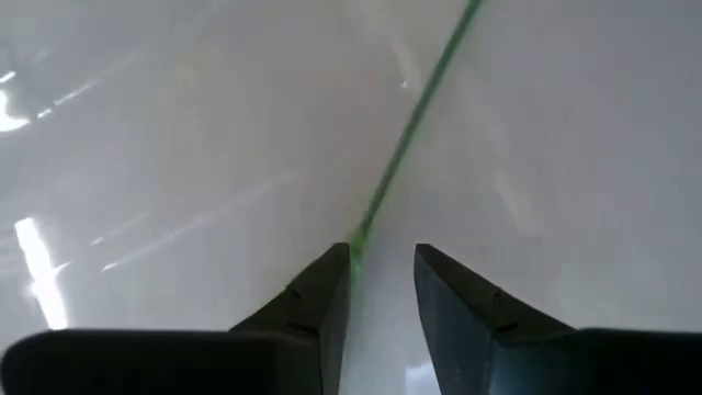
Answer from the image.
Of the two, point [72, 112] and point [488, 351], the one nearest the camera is point [488, 351].
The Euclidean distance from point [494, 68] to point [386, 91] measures 0.05 m.
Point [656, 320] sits 0.15 m from the camera.
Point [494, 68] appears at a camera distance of 0.17 m.
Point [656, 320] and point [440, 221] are 0.10 m apart.
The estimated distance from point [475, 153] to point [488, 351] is 0.13 m.
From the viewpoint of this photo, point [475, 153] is 0.17 m away.
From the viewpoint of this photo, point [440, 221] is 0.18 m away.
